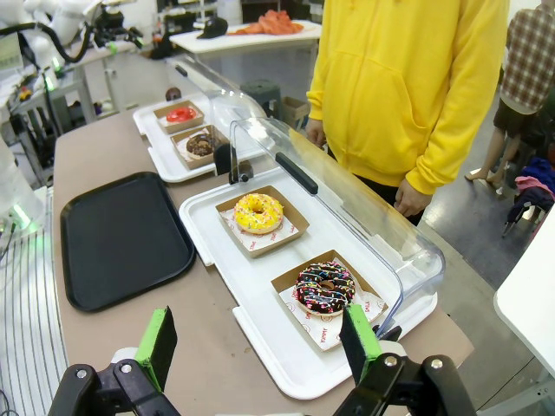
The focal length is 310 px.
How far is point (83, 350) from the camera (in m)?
0.406
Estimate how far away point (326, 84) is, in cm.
71.9
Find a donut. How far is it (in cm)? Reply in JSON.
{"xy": [324, 286], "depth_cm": 46.7}
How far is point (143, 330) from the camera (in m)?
0.444
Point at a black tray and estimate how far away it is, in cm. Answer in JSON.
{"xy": [126, 242], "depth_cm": 57.8}
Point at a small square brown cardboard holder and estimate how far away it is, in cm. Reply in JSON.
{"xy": [293, 216], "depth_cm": 60.1}
